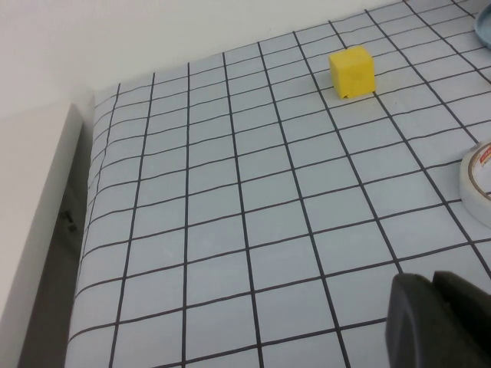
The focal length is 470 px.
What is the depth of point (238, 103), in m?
0.51
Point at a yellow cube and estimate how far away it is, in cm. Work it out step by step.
Location: (352, 73)
Edges: (347, 48), (359, 96)
Size in pixels = sqrt((359 - 347)^2 + (96 - 48)^2) = 49 px
Real size: about 4.9 cm
Distance from the camera = focal length * real size / size in pixels = 470 * 4.9 / 49 = 47.0 cm
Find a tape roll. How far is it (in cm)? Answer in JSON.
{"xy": [479, 180], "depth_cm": 33.9}
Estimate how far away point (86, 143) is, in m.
0.65
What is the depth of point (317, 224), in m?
0.34
